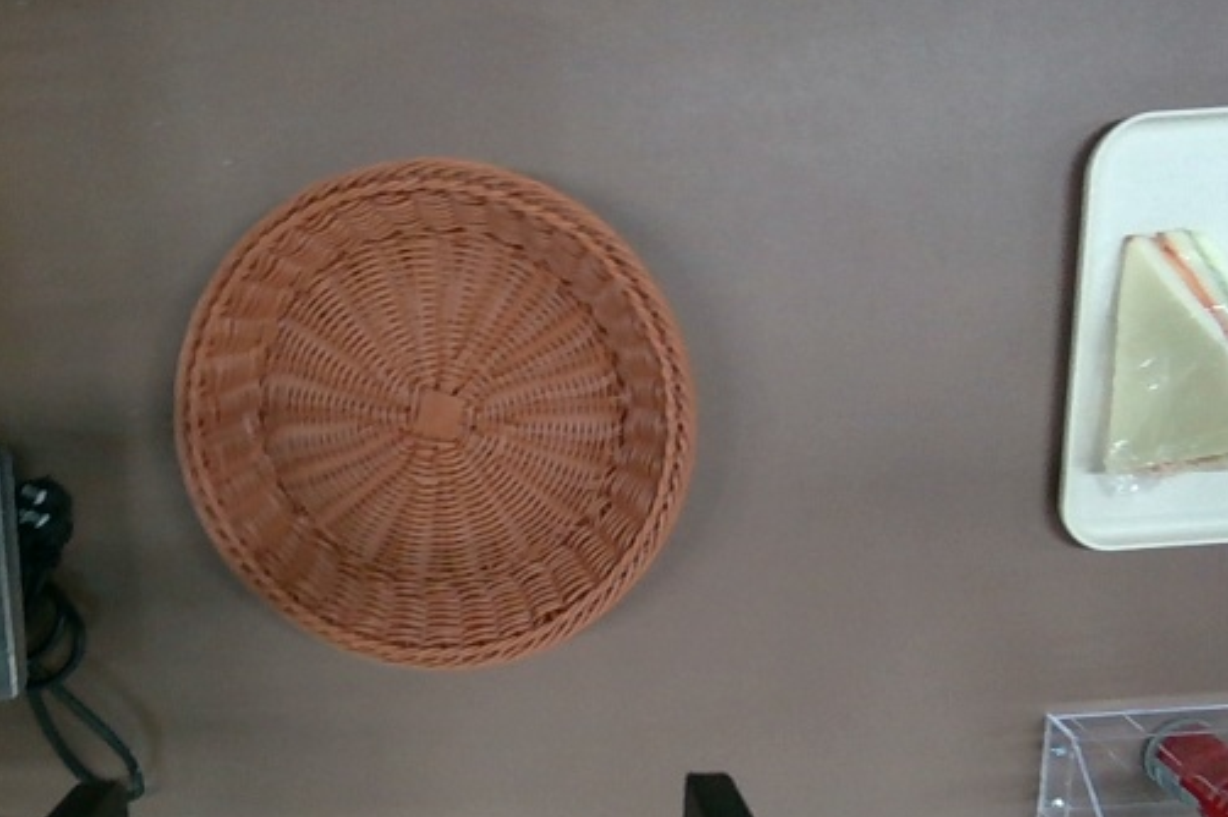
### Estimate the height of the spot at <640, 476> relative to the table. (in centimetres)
3.5 cm.

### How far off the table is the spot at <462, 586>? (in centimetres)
1.9 cm.

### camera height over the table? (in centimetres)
58.5 cm.

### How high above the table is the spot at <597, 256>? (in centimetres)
4.7 cm.

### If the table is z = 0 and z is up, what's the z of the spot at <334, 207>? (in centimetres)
4.3 cm.

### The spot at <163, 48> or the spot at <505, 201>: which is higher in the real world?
The spot at <505, 201>.

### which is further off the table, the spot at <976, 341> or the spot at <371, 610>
The spot at <371, 610>.

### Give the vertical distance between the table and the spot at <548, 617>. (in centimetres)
4.3 cm.

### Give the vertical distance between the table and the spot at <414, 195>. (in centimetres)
3.9 cm.

